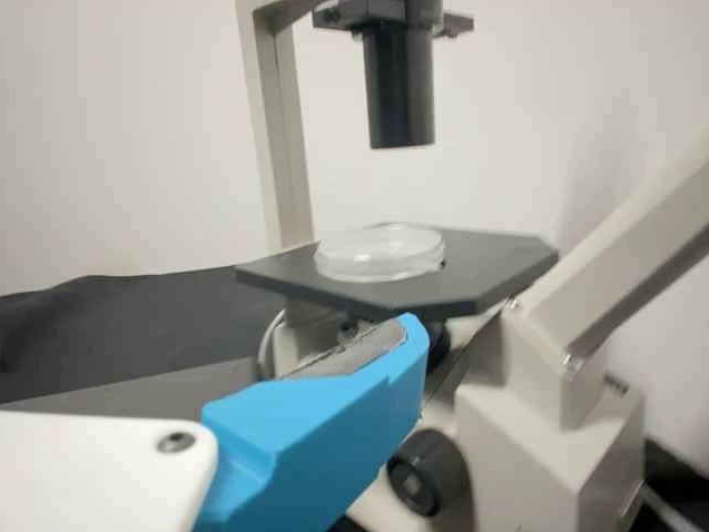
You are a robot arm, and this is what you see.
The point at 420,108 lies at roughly 0.305 meters from the camera.
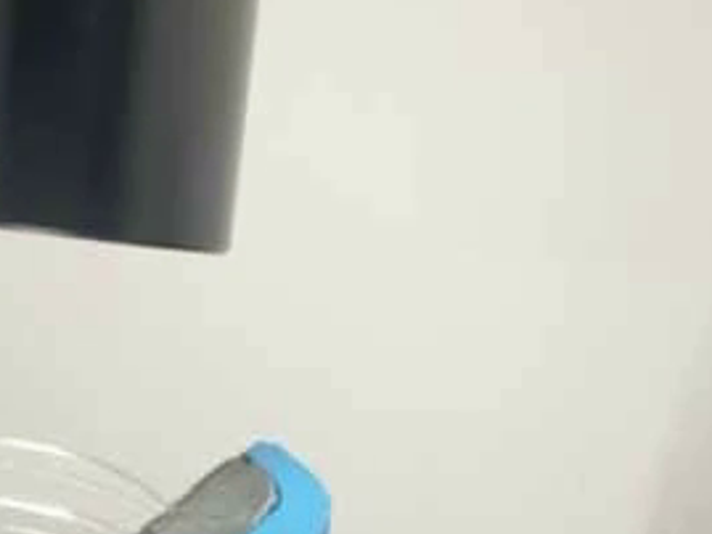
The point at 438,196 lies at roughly 0.488 meters from the camera.
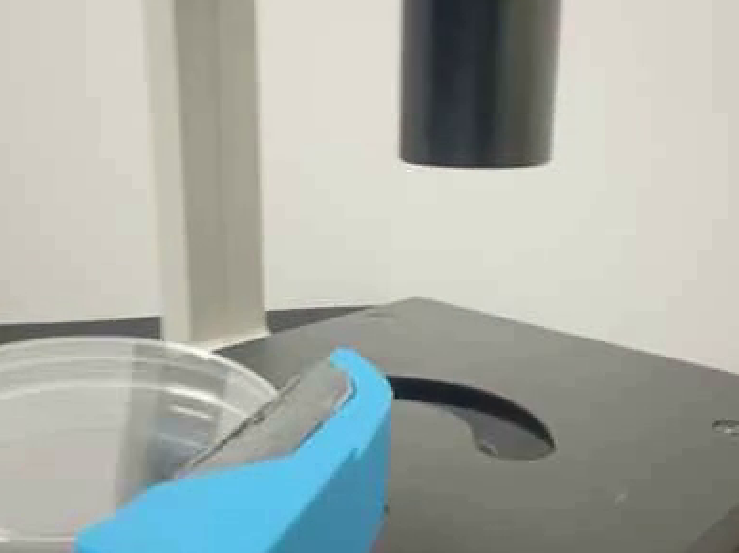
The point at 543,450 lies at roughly 0.244 meters from the camera.
